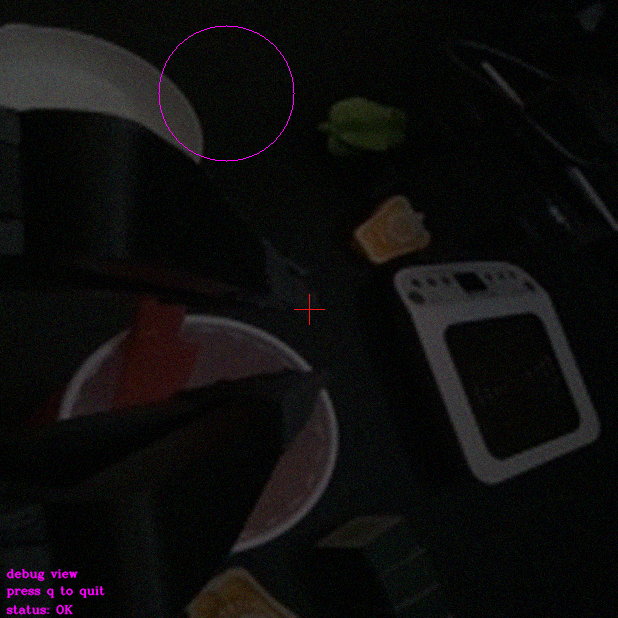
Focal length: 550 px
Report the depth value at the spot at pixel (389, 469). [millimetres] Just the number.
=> 417
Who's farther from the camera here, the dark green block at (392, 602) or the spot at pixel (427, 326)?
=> spot at pixel (427, 326)
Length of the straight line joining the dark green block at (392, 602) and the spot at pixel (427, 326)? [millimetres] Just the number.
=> 200
